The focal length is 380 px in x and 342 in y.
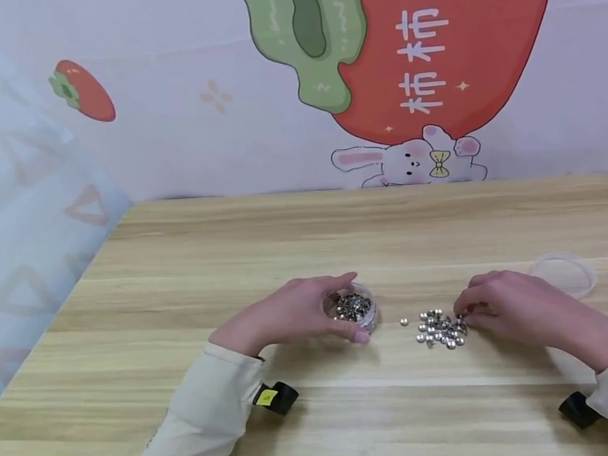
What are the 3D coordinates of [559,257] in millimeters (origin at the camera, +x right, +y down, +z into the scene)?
(323, 40, 430)

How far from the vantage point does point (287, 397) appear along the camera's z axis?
364mm

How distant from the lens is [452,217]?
52.4 centimetres

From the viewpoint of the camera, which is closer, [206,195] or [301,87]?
[301,87]

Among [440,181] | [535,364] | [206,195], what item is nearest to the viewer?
[535,364]

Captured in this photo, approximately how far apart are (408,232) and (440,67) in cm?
24.0

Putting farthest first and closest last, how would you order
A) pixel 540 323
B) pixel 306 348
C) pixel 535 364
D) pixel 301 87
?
pixel 301 87, pixel 306 348, pixel 535 364, pixel 540 323

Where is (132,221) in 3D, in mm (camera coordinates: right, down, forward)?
(-277, -11, 686)

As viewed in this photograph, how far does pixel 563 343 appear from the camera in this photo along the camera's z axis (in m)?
0.28

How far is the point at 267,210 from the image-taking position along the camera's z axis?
24.87 inches

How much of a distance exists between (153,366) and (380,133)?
448mm

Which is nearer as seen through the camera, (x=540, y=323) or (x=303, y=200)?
(x=540, y=323)

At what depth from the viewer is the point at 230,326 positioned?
1.155 ft

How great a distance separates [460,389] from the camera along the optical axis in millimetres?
359

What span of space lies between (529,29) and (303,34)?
10.21 inches

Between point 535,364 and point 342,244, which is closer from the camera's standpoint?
point 535,364

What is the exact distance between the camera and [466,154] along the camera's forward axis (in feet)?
1.79

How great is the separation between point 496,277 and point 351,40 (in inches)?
13.60

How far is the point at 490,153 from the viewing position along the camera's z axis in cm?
53.4

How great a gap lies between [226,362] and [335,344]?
14.8cm

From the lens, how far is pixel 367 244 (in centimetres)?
52.5

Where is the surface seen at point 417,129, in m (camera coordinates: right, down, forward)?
(0.163, -0.159, 0.533)

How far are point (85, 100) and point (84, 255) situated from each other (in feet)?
0.85
